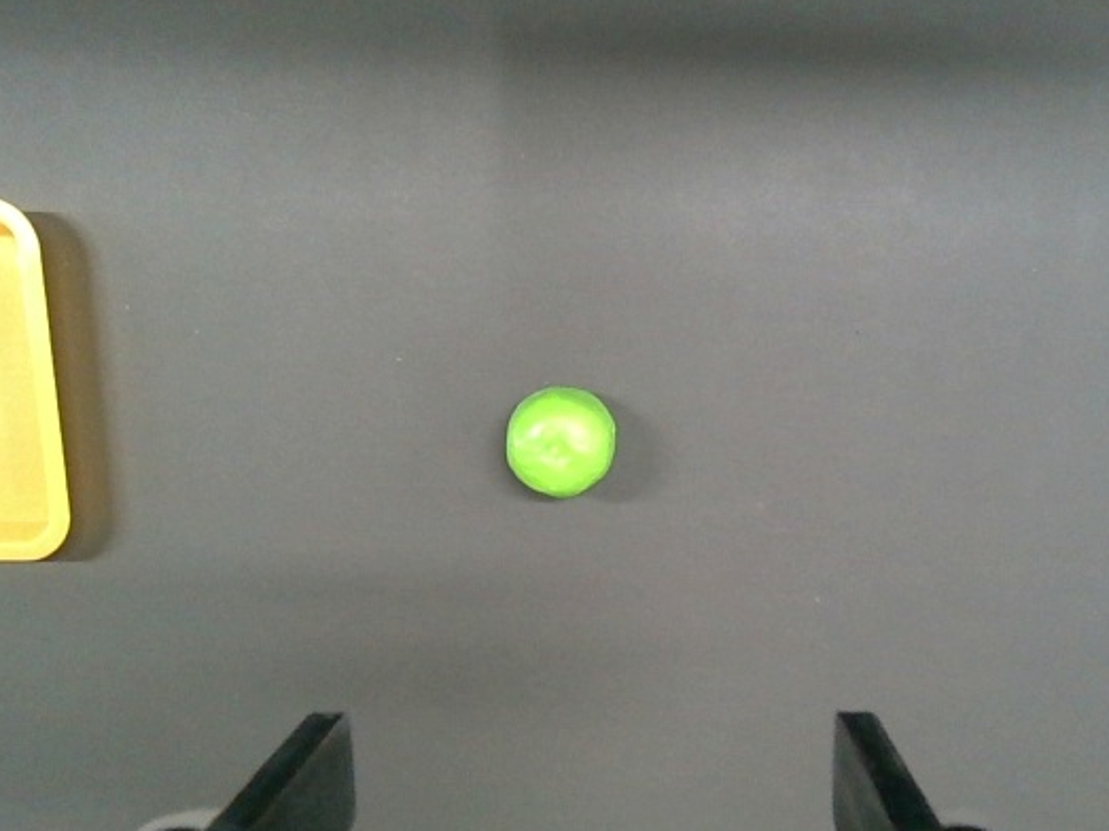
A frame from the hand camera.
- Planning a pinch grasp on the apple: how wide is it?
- Approx. 0.076 m
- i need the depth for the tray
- Approx. 0.621 m
